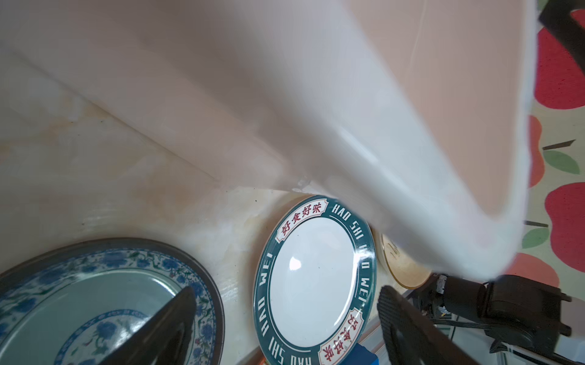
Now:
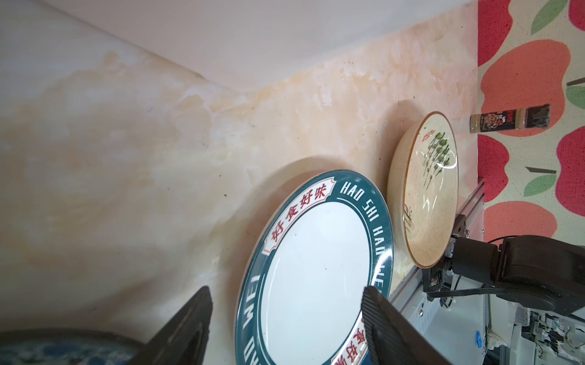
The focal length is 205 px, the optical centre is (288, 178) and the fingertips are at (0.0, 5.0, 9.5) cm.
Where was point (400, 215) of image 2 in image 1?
[383, 244]
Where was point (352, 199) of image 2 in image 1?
[341, 218]
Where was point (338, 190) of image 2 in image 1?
[330, 210]
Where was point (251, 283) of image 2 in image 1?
[266, 257]
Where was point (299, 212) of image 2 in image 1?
[301, 219]
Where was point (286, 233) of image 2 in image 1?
[291, 232]
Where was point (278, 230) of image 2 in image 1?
[286, 227]
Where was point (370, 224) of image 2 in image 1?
[356, 242]
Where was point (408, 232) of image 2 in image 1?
[392, 258]
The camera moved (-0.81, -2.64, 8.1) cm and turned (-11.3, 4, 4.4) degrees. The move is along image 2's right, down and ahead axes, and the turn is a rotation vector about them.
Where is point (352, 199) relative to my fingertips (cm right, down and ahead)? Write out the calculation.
Match in image 1: (341, 218)
Lens distortion: small
Corrected for the turn = (341, 218) rotated by (11.3, -4, -4.4) degrees = (326, 173)
Disparity in x = 326 - 352 = -26 px
Pixels from centre = 326 - 288 = 38 px
Depth = (focal length × move right - pixels from centre × move ahead) / disparity = (205 × (-0.81) - 38 × 8.1) / (-26) = (-166.05 - 307.8) / (-26) = -473.85 / (-26) = 18.2 cm
Right of the camera ≈ 5.6 cm
Down from the camera ≈ 1.7 cm
From the fingertips = (right, down, depth) - fingertips = (5.6, 1.7, 18.2) - (0.0, 5.0, 9.5) = (5.6, -3.3, 8.7) cm
Between the fingers? no
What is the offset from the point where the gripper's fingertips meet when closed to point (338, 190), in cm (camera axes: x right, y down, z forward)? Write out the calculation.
Match in image 1: (330, 210)
Lens distortion: small, but non-square pixels can throw off triangulation
Estimated depth ≈ 17.1 cm
Right of the camera = (x - centre x) × depth / focal length = (338 - 288) × 17.1 / 205 = 4.2 cm
Down from the camera = (y - centre y) × depth / focal length = (190 - 178) × 17.1 / 205 = 1.0 cm
From the fingertips = (right, down, depth) - fingertips = (4.2, 1.0, 17.1) - (0.0, 5.0, 9.5) = (4.2, -4.0, 7.6) cm
Between the fingers? no
